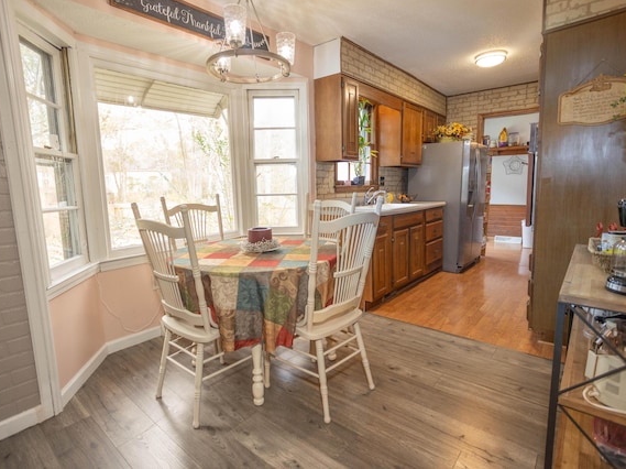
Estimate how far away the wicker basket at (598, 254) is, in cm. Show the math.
Edge pixels: (590, 237), (607, 273)
Actual span ≈ 16.0 cm
Span in pixels = √((607 - 590)² + (273 - 237)²) = 40 px
Focal length ≈ 330 px
Distance = focal length · actual span / span in pixels = 330 · 16.0 / 40 = 132.0 cm
